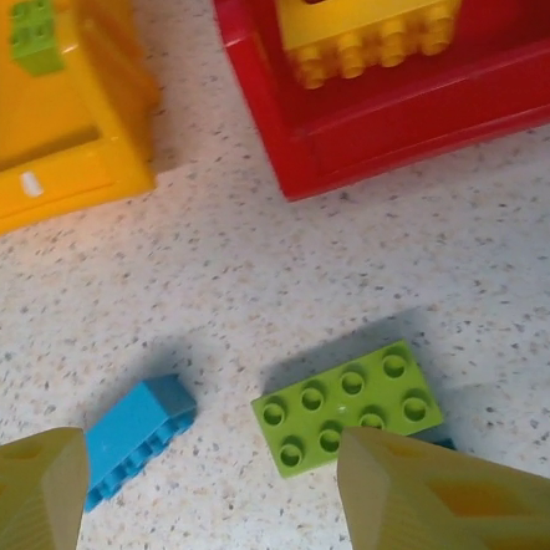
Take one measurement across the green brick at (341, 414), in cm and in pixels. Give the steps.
Physical span ~ 6.3 cm
Endpoints: (268, 444), (426, 380)
Span in pixels = sqrt((426 - 268)**2 + (444 - 380)**2) = 170 px
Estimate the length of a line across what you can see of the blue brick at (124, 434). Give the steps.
Physical span ~ 2.5 cm
Endpoints: (106, 414), (147, 460)
Span in pixels = sqrt((147 - 106)**2 + (460 - 414)**2) = 62 px
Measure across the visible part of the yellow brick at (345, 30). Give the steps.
Physical span ~ 6.3 cm
Endpoints: (283, 38), (457, 16)
Span in pixels = sqrt((457 - 283)**2 + (38 - 16)**2) = 175 px
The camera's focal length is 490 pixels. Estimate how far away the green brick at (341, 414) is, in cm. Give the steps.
Depth = focal length * physical span / span in pixels = 490 * 6.3 / 170 = 18.2 cm
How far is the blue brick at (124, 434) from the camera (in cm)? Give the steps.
Depth = focal length * physical span / span in pixels = 490 * 2.5 / 62 = 19.8 cm
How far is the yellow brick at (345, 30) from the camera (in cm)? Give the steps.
Depth = focal length * physical span / span in pixels = 490 * 6.3 / 175 = 17.6 cm
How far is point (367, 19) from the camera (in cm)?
17.9
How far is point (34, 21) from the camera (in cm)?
25.4
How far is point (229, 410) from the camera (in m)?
0.215
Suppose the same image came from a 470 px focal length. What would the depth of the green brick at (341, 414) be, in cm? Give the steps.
Depth = focal length * physical span / span in pixels = 470 * 6.3 / 170 = 17.4 cm
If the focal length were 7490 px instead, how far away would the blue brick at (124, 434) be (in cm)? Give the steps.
Depth = focal length * physical span / span in pixels = 7490 * 2.5 / 62 = 302.0 cm
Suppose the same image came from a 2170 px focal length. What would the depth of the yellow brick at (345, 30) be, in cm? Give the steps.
Depth = focal length * physical span / span in pixels = 2170 * 6.3 / 175 = 78.1 cm
